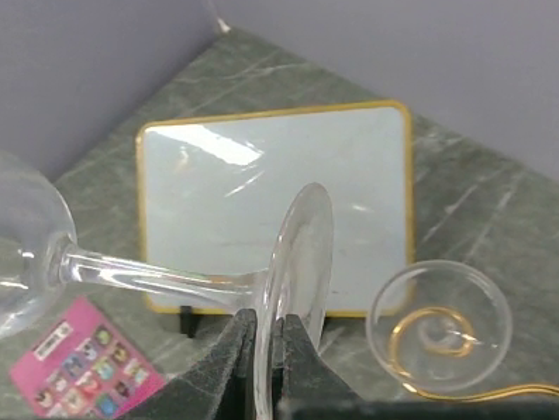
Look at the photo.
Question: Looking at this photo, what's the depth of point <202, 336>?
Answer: 61.6 cm

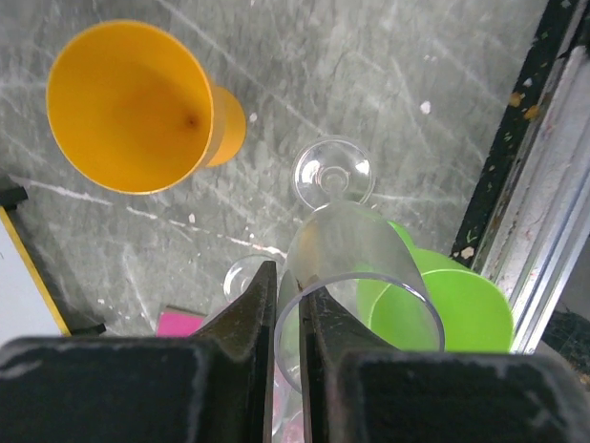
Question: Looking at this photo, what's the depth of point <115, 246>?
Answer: 36.5 cm

